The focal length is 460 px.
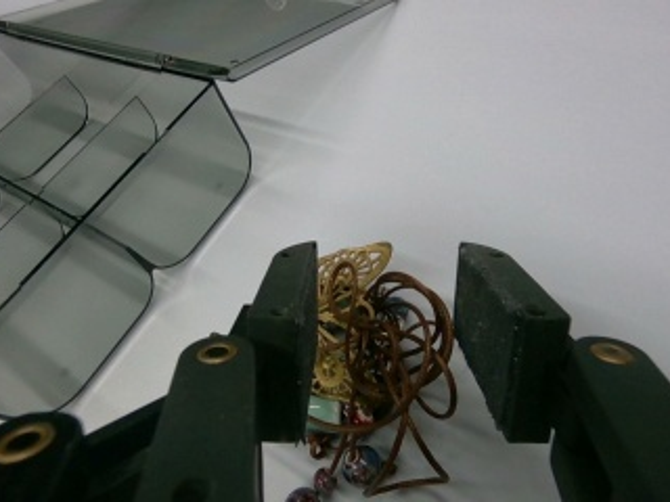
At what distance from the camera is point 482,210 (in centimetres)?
15.3

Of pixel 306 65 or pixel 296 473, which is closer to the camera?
pixel 296 473

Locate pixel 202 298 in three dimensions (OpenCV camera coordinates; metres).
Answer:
(-0.047, 0.017, 0.165)

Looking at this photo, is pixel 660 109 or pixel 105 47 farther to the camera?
pixel 105 47

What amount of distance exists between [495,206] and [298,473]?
0.339 feet

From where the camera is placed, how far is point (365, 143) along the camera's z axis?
18.5cm

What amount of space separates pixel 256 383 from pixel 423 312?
8.2 centimetres

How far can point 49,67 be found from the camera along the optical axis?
23.5cm

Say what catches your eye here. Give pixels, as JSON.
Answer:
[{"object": "necklace", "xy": [367, 346]}]

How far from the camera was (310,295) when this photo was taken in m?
0.086

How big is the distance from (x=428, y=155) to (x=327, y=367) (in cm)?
9.2

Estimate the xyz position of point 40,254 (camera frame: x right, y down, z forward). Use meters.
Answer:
(-0.125, 0.001, 0.197)

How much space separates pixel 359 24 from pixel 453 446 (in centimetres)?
20.3

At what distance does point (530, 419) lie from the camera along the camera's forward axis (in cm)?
7.2

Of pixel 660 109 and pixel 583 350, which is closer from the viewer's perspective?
pixel 583 350

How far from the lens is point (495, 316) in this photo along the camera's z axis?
7.7 cm

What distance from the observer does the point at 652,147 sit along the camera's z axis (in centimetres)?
14.8

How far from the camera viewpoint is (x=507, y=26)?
20.0 centimetres
